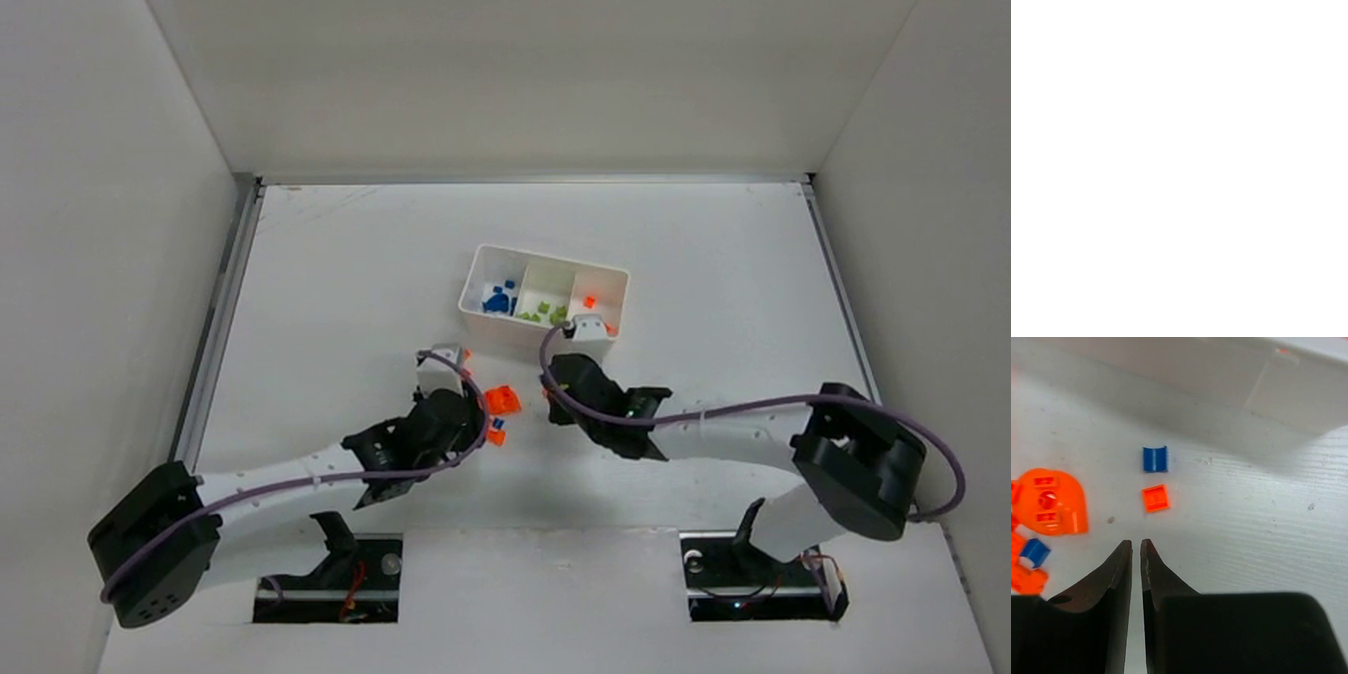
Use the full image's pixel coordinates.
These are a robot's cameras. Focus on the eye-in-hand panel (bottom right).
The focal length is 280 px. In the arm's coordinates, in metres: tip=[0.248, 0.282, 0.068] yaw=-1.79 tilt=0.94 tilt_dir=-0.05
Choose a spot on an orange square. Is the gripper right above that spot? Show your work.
Orange square: pixel (1156, 497)
Spot straight below the gripper: (1154, 540)
Error right in the image ≈ 0.003 m
Error up in the image ≈ 0.028 m
Image right, in the arm's axes = (cos(yaw), sin(yaw)) = (cos(-1.79), sin(-1.79)) = (-0.217, -0.976)
Image up, in the arm's axes = (-sin(yaw), cos(yaw)) = (0.976, -0.217)
Move = error right * image right + error up * image up = 0.003 * (-0.217, -0.976) + 0.028 * (0.976, -0.217) = (0.027, -0.009) m
Target = tip + move = (0.248, 0.282) + (0.027, -0.009) = (0.275, 0.273) m
Length of the move = sqrt(0.027^2 + (-0.009)^2) = 0.028 m
Lined up (within 0.02 m)? 0.028 >= 0.02, so no
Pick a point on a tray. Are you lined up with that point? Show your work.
Tray: pixel (1315, 401)
Spot straight below the gripper: (1154, 540)
Error right in the image ≈ 0.085 m
Error up in the image ≈ 0.064 m
Image right, in the arm's axes = (cos(yaw), sin(yaw)) = (cos(-1.79), sin(-1.79)) = (-0.217, -0.976)
Image up, in the arm's axes = (-sin(yaw), cos(yaw)) = (0.976, -0.217)
Move = error right * image right + error up * image up = 0.085 * (-0.217, -0.976) + 0.064 * (0.976, -0.217) = (0.044, -0.097) m
Target = tip + move = (0.248, 0.282) + (0.044, -0.097) = (0.292, 0.185) m
Length of the move = sqrt(0.044^2 + (-0.097)^2) = 0.107 m
Lined up (within 0.02 m)? 0.107 >= 0.02, so no
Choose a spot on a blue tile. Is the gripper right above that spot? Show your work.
Blue tile: pixel (1156, 457)
Spot straight below the gripper: (1154, 540)
Error right in the image ≈ 0.004 m
Error up in the image ≈ 0.055 m
Image right, in the arm's axes = (cos(yaw), sin(yaw)) = (cos(-1.79), sin(-1.79)) = (-0.217, -0.976)
Image up, in the arm's axes = (-sin(yaw), cos(yaw)) = (0.976, -0.217)
Move = error right * image right + error up * image up = 0.004 * (-0.217, -0.976) + 0.055 * (0.976, -0.217) = (0.053, -0.016) m
Target = tip + move = (0.248, 0.282) + (0.053, -0.016) = (0.301, 0.266) m
Length of the move = sqrt(0.053^2 + (-0.016)^2) = 0.055 m
Lined up (within 0.02 m)? 0.055 >= 0.02, so no
